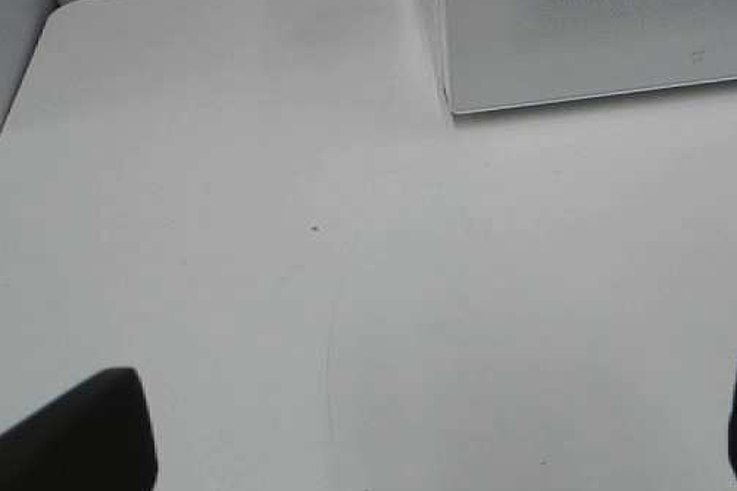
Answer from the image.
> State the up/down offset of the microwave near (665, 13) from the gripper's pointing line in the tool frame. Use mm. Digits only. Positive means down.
-44
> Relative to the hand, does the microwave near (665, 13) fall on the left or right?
right
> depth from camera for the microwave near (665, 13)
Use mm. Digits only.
474
